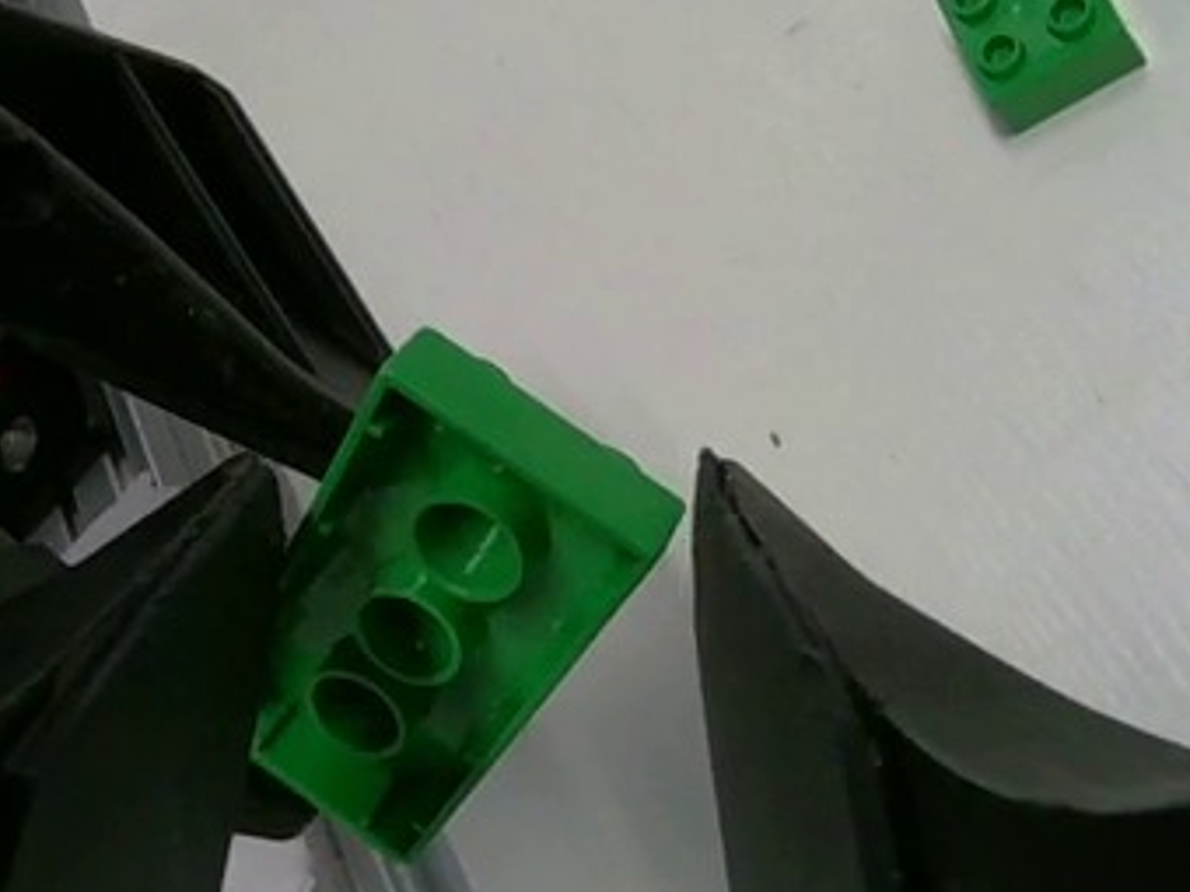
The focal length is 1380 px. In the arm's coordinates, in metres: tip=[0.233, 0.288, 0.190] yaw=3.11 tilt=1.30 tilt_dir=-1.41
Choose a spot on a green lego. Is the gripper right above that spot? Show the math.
Green lego: pixel (477, 536)
Going straight down, the gripper lands at: (485, 490)
Gap right in the image ~ 0.002 m
Gap up in the image ~ -0.006 m
Image right, in the arm's axes = (cos(yaw), sin(yaw)) = (cos(3.11), sin(3.11)) = (-1.000, 0.032)
Image up, in the arm's axes = (-sin(yaw), cos(yaw)) = (-0.032, -1.000)
Move = gap right * image right + gap up * image up = 0.002 * (-1.000, 0.032) + (-0.006) * (-0.032, -1.000) = (-0.002, 0.006) m
New position = tip + move = (0.233, 0.288) + (-0.002, 0.006) = (0.231, 0.294) m
Distance to move = sqrt((-0.002)**2 + 0.006**2) = 0.006 m
Lined up (within 0.02 m)? 0.006 < 0.02, so yes
